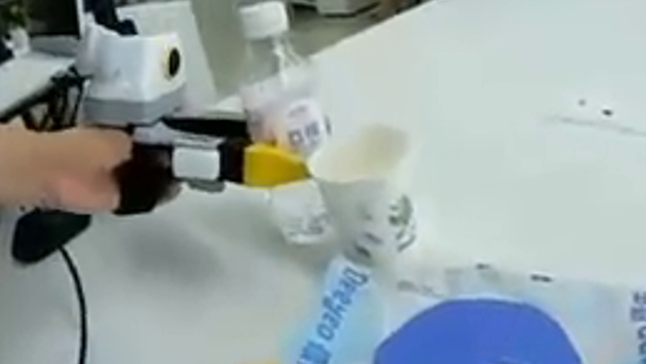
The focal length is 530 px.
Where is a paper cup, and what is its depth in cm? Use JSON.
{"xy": [367, 228], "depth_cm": 32.8}
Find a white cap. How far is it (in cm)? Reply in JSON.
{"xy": [268, 16], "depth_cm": 34.1}
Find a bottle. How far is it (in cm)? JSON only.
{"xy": [285, 110], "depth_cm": 35.0}
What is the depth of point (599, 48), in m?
0.664
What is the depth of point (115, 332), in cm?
33.3
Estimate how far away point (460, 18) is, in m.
0.906
